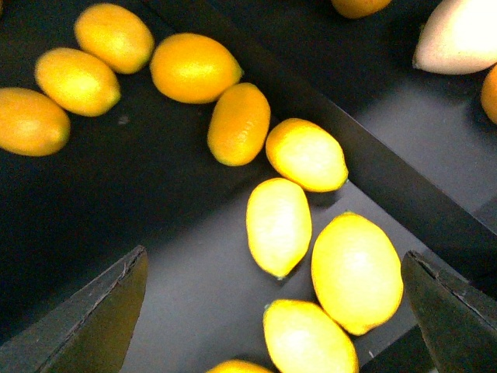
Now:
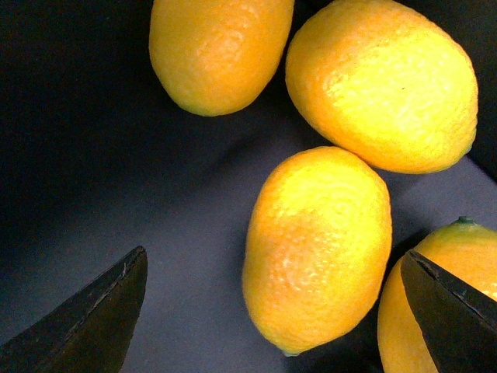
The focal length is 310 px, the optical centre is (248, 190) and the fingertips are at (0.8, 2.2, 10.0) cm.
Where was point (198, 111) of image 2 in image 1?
[227, 163]
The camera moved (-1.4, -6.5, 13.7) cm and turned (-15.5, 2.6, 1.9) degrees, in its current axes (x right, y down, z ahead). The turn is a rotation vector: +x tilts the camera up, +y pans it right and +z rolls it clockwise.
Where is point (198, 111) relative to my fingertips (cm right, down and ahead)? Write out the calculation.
Match in image 1: (227, 163)
Lens distortion: small
With the camera's turn undone = (227, 163) rotated by (15.5, -2.6, -1.9) degrees = (209, 75)
Parallax in y = 75 − 111 = -36 px
Pixels from centre = 75 − 190 = -115 px
Depth = (focal length × move down − pixels from centre × move ahead) ÷ parallax = (310 × (-6.5) − (-115) × 13.7) ÷ (-36) = (-2015 − (-1575.5)) ÷ (-36) = -439.5 ÷ (-36) = 12.2 cm
Right of the camera = (x − centre x) × depth ÷ focal length = (198 − 248) × 12.2 ÷ 310 = -2.0 cm
Down from the camera = (y − centre y) × depth ÷ focal length = (111 − 190) × 12.2 ÷ 310 = -3.1 cm
Offset = (right, down, depth) − fingertips = (-2.0, -3.1, 12.2) − (0.8, 2.2, 10.0) = (-2.8, -5.3, 2.2) cm
Between the fingers? no
